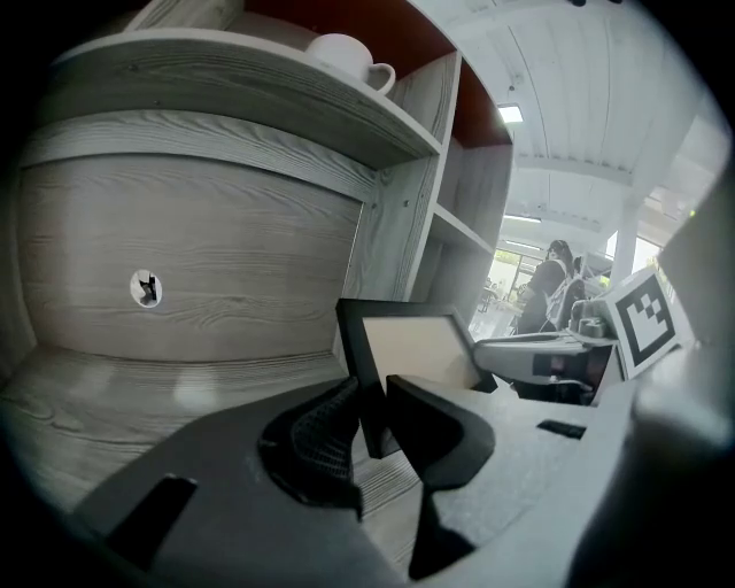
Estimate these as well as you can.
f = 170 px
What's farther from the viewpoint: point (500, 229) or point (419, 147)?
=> Point (500, 229)
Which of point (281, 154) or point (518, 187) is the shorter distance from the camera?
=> Point (281, 154)
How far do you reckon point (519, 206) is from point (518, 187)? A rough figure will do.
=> 66 cm
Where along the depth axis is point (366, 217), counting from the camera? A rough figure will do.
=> 25 cm
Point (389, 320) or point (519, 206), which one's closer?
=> Point (389, 320)
